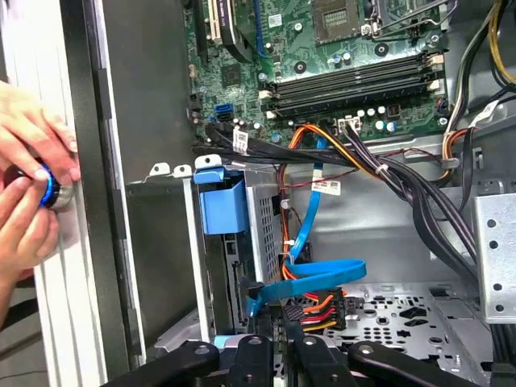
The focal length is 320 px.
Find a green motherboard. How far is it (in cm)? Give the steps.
Pixel: (309, 46)
Edges: (189, 72), (443, 72)
Span in pixels = 443 - 189 = 254 px
Actual span ~ 24.2 cm
Depth = focal length * actual span / span in pixels = 320 * 24.2 / 254 = 30.5 cm
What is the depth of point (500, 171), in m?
0.20
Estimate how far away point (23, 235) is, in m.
0.38
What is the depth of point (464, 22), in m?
0.28
